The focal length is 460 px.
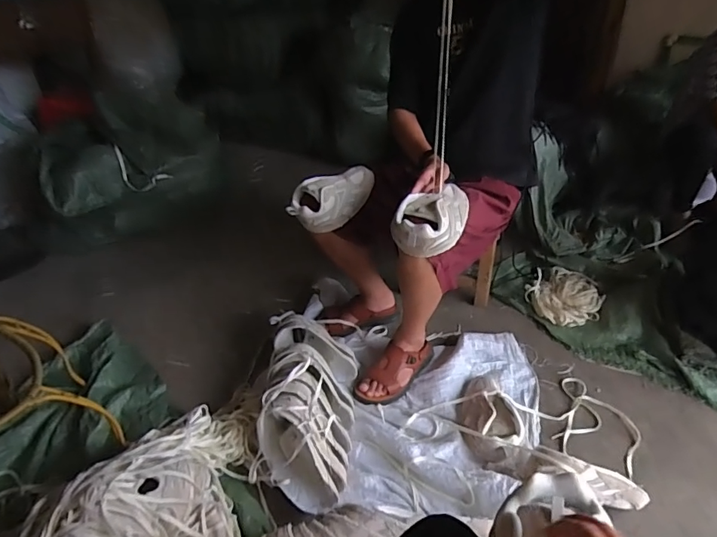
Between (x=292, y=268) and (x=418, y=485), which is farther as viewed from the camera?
(x=292, y=268)

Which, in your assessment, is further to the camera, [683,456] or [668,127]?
[668,127]

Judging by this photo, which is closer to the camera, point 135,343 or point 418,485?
point 418,485

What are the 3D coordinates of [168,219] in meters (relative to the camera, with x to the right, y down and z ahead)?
(-1.010, -0.261, 2.542)

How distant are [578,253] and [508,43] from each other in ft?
3.559

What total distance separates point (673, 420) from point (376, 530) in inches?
36.96

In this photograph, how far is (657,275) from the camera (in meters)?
1.725

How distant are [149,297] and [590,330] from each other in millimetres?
1990

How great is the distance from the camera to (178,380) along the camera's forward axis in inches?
66.66

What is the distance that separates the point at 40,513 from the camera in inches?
38.56

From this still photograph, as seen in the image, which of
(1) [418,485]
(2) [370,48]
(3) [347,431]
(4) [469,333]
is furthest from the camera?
(2) [370,48]

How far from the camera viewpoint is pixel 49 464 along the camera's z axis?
169.8cm

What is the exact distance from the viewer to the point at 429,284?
3.789 feet

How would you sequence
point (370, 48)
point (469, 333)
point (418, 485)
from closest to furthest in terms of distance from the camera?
1. point (418, 485)
2. point (469, 333)
3. point (370, 48)

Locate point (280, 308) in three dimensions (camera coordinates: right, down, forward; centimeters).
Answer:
(-31.1, 16.1, 189.0)

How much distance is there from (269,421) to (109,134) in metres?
1.745

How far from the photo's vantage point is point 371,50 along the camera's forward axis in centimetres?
258.4

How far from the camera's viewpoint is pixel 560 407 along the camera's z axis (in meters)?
1.302

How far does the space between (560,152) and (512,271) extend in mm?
672

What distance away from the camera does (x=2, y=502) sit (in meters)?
1.622

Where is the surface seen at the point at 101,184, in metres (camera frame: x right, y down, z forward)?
(-1.222, -0.404, 2.287)

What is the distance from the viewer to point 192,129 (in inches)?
99.28

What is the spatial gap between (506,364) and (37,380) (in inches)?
51.17
